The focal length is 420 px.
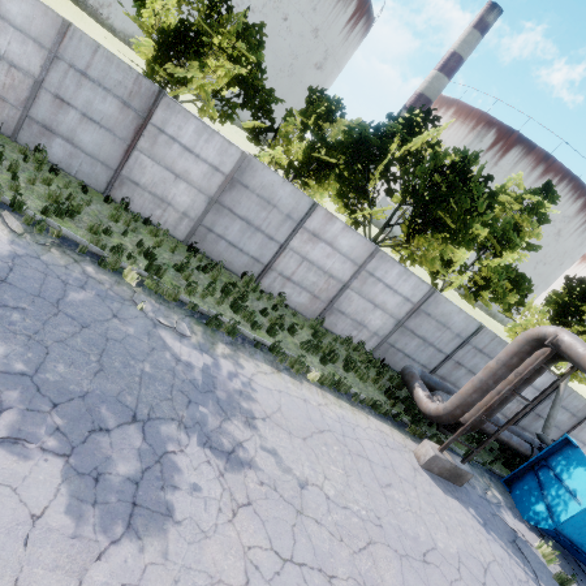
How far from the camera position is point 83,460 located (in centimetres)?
557

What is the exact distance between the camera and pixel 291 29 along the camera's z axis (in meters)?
67.6

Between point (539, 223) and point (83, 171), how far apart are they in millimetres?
21129

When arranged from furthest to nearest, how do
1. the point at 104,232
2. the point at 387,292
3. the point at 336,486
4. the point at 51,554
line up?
the point at 387,292 → the point at 104,232 → the point at 336,486 → the point at 51,554

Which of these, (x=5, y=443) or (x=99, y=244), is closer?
(x=5, y=443)

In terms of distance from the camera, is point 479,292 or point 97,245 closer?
point 97,245

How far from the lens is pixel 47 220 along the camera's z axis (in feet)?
31.0

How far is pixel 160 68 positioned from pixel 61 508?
15263 mm

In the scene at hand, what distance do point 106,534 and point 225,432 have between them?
3.07 metres

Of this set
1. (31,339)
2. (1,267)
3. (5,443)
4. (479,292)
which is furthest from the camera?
(479,292)

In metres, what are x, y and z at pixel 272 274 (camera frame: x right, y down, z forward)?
(-0.77, -0.69, 15.03)

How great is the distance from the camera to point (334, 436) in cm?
1042

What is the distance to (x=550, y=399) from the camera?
20.0 meters

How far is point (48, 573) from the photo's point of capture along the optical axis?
433 centimetres

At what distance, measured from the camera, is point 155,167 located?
41.4ft

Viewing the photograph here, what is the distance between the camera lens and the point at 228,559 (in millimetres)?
5881

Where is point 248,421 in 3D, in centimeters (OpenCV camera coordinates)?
(-95, 265, 864)

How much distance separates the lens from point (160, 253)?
12.3 meters

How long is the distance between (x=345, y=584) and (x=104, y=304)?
22.3 ft

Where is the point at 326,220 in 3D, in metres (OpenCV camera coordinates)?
(1.11, -2.50, 14.40)

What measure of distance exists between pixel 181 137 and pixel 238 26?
7152 mm

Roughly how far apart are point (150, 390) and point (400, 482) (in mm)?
6934
